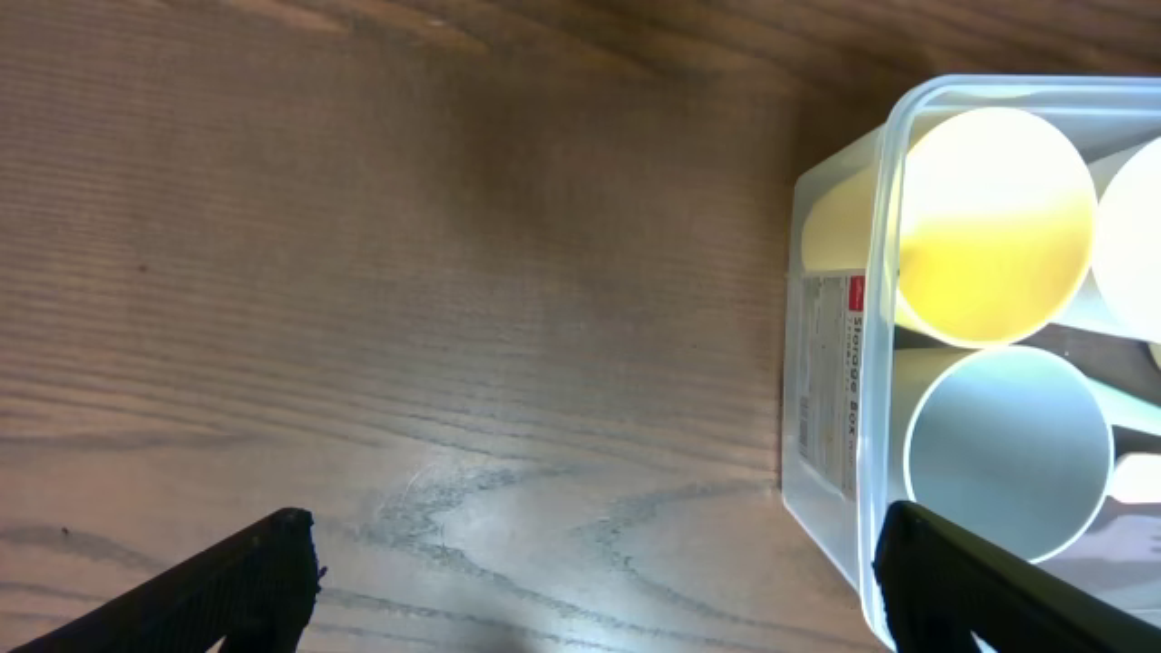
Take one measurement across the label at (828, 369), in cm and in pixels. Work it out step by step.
True size ~ 7.7 cm
Opposite edges: (824, 478), (832, 277)
Apparent size = sqrt((832 - 824)**2 + (478 - 277)**2) = 201 px
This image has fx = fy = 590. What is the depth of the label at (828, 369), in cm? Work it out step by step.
Distance from the camera = focal length * true size / apparent size = 590 * 7.7 / 201 = 22.6 cm
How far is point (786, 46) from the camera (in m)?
0.269
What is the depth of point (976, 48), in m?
0.276
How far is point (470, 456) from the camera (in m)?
0.271
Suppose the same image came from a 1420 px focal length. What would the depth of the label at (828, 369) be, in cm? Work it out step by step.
Distance from the camera = focal length * true size / apparent size = 1420 * 7.7 / 201 = 54.4 cm
